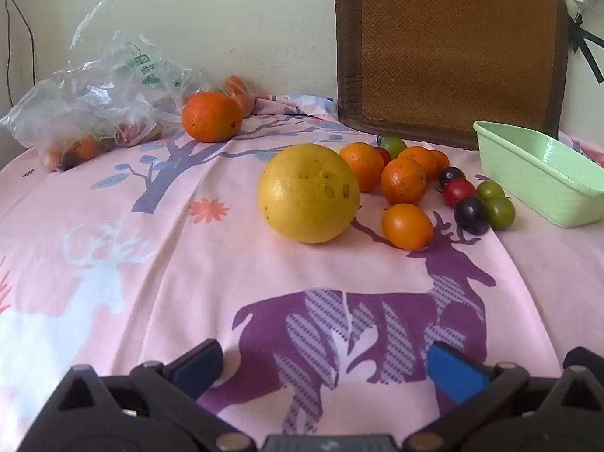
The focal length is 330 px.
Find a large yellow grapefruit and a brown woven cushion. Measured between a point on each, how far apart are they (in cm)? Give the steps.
Large yellow grapefruit: at (307, 188), depth ≈ 17.8 cm
Brown woven cushion: at (441, 50), depth ≈ 38.4 cm
Difference across the image ≈ 33.3 cm
Depth difference = 38.4 - 17.8 = 20.6 cm
Straight-line distance = √(difference across the image² + depth difference²) = √(33.3² + 20.6²) = 39.2 cm
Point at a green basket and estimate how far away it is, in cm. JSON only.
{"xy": [567, 188], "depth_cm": 22.4}
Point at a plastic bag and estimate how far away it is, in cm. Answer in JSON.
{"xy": [125, 97], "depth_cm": 33.0}
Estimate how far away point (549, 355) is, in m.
0.148
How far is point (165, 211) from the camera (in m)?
0.231
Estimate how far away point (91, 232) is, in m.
0.207
